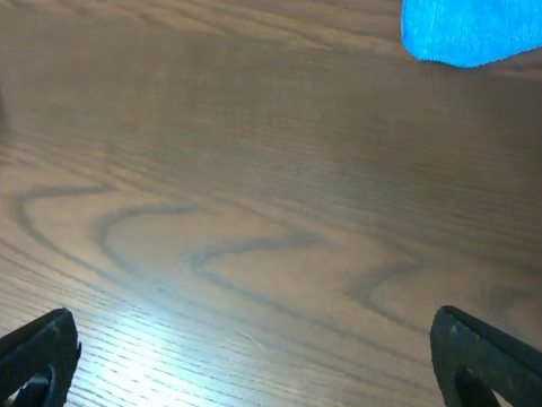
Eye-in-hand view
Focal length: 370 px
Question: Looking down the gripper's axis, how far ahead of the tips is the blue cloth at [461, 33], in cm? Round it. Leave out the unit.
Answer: 28

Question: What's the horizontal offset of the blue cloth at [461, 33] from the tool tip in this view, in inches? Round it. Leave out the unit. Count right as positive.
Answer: +7

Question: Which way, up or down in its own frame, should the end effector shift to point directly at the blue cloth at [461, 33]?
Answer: up

